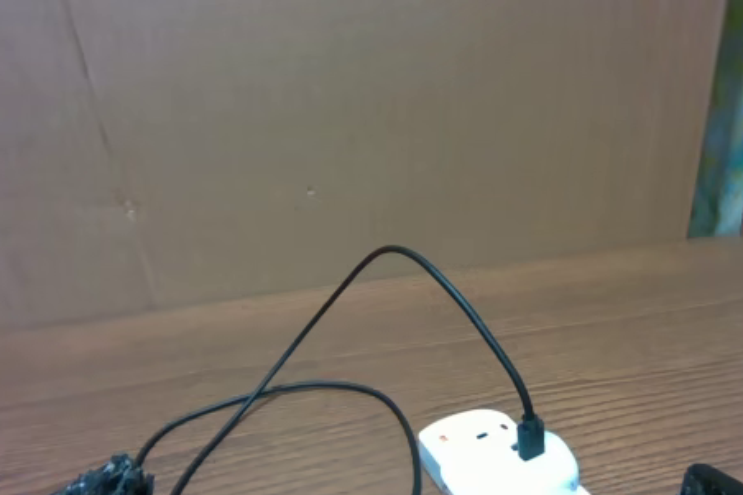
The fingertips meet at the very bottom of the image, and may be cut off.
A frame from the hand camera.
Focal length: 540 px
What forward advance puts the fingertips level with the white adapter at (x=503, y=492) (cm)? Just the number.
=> 12.7
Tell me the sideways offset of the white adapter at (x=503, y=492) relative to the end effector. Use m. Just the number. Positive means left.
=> -0.040
